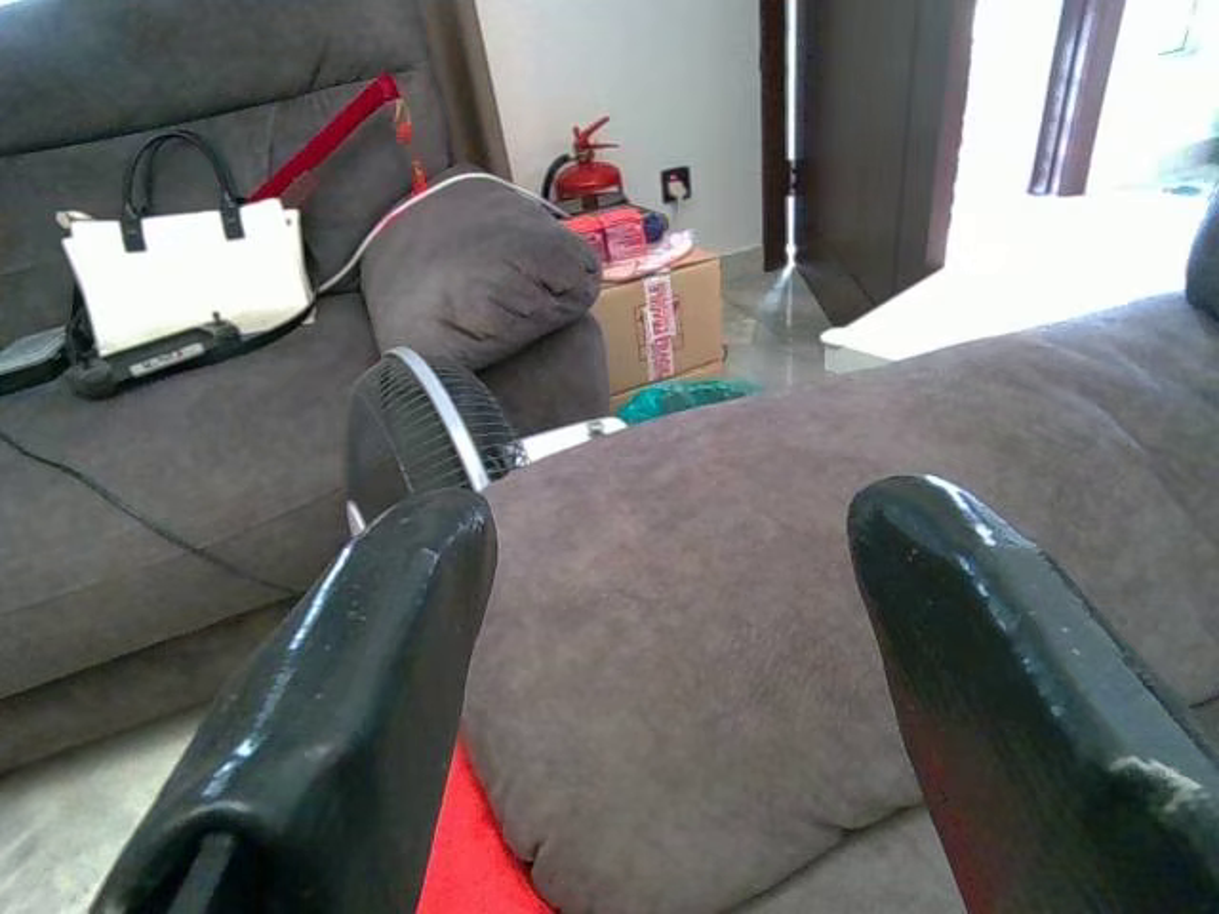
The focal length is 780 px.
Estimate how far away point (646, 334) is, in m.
1.181
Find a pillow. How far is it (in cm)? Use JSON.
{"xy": [477, 275], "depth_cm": 87.3}
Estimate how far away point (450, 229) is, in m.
0.965
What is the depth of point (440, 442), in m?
0.628
